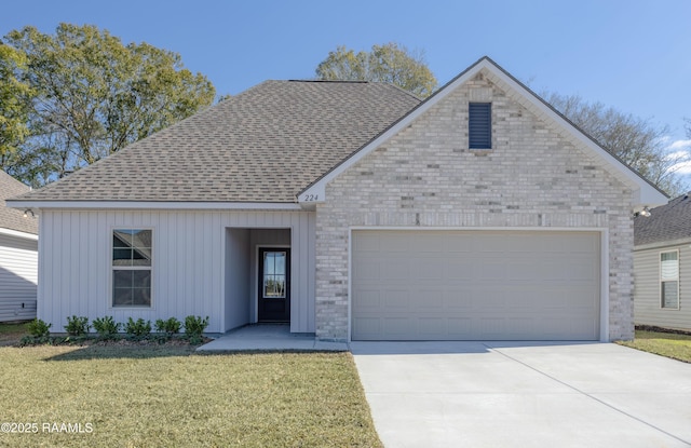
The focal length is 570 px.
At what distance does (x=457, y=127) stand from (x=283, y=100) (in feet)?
22.4

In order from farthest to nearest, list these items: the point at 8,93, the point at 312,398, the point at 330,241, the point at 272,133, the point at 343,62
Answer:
the point at 343,62 > the point at 8,93 > the point at 272,133 > the point at 330,241 > the point at 312,398

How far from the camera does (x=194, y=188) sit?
40.8 feet

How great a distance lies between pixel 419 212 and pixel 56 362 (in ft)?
22.9

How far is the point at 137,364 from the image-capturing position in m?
8.94

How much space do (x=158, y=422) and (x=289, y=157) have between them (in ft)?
29.3

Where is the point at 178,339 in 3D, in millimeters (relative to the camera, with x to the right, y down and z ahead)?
(-3438, 2381, 11648)

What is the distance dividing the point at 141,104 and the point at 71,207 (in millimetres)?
21541

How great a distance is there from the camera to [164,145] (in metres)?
14.1

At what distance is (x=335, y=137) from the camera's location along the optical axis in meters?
14.7

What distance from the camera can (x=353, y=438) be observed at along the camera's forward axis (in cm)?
523

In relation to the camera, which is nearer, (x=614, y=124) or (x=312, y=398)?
(x=312, y=398)

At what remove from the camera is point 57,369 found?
8.57m

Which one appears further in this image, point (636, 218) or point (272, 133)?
point (636, 218)

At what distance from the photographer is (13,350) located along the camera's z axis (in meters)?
10.8

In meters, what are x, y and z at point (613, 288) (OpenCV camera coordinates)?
(5.36, 1.29, 11.30)

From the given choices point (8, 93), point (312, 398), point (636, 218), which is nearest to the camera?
point (312, 398)

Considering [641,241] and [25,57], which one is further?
[25,57]

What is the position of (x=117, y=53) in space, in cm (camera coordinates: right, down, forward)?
(-1240, -926, 3069)

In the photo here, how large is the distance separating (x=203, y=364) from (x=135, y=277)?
4.42 meters

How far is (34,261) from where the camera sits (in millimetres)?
19969

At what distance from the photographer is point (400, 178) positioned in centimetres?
1123

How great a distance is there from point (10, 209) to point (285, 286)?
10.4m
